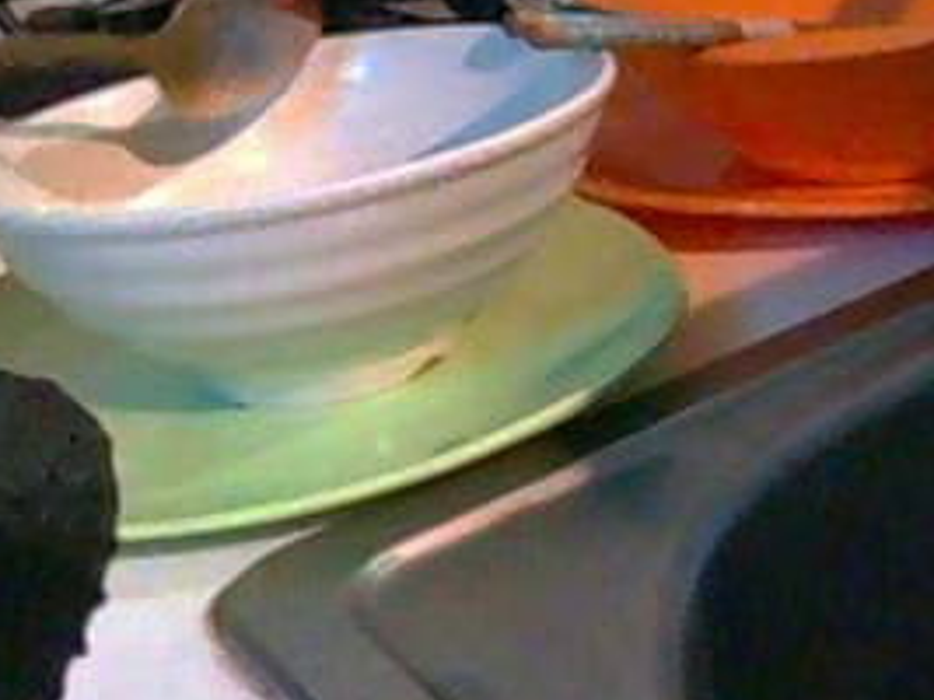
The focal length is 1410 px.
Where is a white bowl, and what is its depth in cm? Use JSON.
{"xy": [316, 260], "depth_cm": 27.8}
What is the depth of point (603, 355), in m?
0.311
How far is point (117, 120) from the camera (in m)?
0.381
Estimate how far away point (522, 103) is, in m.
0.363
